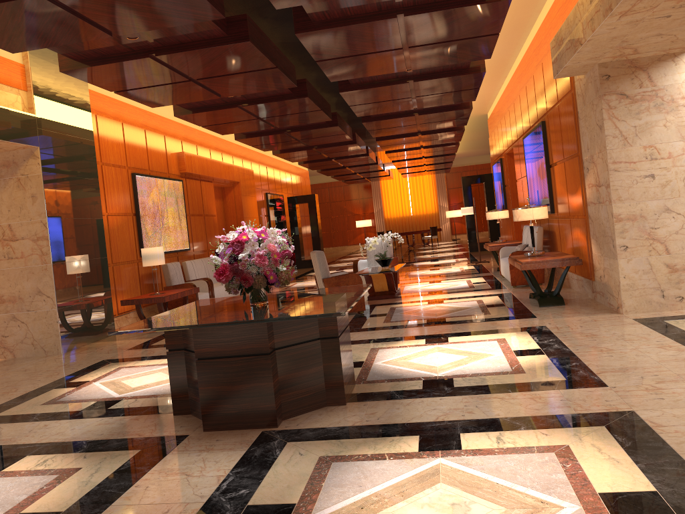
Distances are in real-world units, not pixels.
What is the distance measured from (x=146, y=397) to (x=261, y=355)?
5.71ft

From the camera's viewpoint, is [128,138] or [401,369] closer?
[401,369]

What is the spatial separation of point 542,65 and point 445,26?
3.37 m

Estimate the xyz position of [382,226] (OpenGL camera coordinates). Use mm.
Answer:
(2136, 355, -31284)

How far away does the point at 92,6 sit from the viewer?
15.9 feet

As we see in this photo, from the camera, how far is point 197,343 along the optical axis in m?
3.97

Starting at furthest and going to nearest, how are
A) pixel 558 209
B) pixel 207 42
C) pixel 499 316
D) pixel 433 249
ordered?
pixel 433 249 > pixel 558 209 > pixel 499 316 > pixel 207 42

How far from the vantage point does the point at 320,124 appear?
11.9 meters

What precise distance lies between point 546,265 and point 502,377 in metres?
3.07

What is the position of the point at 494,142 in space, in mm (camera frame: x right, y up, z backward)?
(4211, 2511, -16474)

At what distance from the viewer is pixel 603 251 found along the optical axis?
22.7ft

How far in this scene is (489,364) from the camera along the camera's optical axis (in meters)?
4.95

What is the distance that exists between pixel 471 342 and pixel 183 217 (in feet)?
25.5

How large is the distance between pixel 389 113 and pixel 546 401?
8.46m

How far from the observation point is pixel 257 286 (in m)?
4.39

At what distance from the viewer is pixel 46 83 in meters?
8.06

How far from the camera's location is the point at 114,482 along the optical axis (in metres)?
3.28

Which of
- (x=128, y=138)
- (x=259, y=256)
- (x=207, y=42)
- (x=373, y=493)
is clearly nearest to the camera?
(x=373, y=493)

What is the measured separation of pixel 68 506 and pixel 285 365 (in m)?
1.54

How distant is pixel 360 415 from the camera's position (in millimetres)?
3966

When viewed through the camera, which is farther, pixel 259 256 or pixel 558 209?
pixel 558 209

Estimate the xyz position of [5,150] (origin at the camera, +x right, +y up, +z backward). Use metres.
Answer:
(-4.40, 1.08, -7.74)

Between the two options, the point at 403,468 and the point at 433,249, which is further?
the point at 433,249
